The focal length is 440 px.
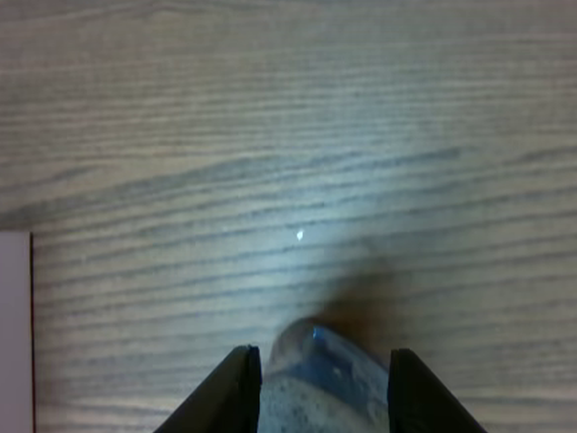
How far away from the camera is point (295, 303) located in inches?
8.54

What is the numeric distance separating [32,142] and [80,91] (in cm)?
3.7

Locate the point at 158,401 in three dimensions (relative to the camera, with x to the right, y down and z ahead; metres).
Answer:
(-0.065, 0.093, 0.223)

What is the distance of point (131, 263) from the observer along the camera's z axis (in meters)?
0.229

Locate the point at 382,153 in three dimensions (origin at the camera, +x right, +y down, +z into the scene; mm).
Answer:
(47, -32, 216)

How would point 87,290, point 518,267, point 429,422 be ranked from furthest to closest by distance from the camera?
point 87,290 → point 518,267 → point 429,422

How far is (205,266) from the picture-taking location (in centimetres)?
22.4

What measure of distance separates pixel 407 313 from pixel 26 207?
0.206 m

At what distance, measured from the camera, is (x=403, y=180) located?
213 mm

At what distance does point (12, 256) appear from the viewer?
0.233 metres

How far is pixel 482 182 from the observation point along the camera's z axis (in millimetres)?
208

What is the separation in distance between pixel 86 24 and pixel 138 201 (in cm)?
10.1

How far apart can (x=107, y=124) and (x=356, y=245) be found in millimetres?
145

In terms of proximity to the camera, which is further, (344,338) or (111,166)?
(111,166)

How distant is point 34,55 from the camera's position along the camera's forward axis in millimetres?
244

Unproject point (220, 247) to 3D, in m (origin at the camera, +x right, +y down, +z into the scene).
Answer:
(-0.034, 0.016, 0.224)

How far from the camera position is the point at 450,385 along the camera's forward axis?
20.5cm

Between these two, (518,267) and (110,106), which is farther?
(110,106)

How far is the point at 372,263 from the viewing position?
21.3 cm

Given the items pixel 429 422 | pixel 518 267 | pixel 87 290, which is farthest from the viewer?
pixel 87 290

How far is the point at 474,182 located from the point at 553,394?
0.355 ft

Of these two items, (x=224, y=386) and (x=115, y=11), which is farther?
(x=115, y=11)

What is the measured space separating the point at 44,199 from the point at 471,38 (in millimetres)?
237
